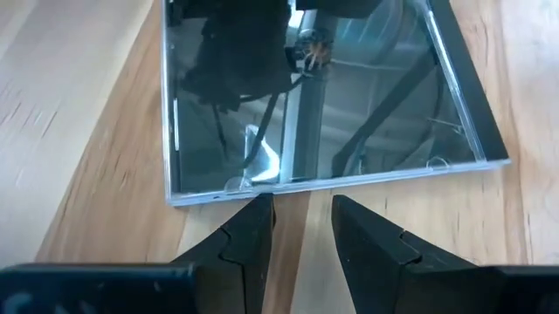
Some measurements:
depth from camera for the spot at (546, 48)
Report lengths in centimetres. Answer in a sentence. The depth of the spot at (546, 48) is 14.7 centimetres.
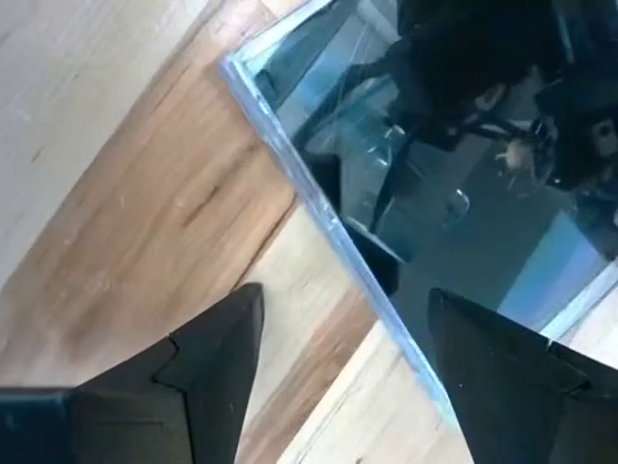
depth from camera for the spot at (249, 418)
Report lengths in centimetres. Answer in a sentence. The depth of the spot at (249, 418) is 10.9 centimetres.
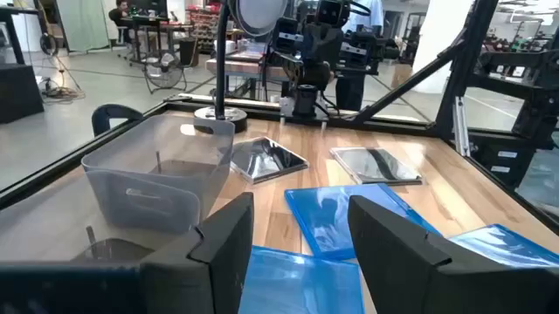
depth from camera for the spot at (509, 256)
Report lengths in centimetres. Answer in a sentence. The depth of the spot at (509, 256) is 32.8 centimetres.
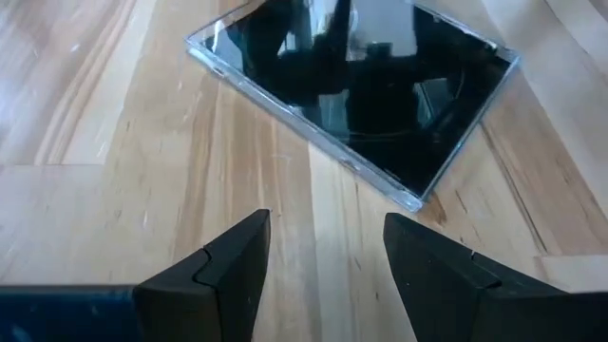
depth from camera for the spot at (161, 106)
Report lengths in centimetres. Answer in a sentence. The depth of the spot at (161, 106) is 15.0 centimetres.
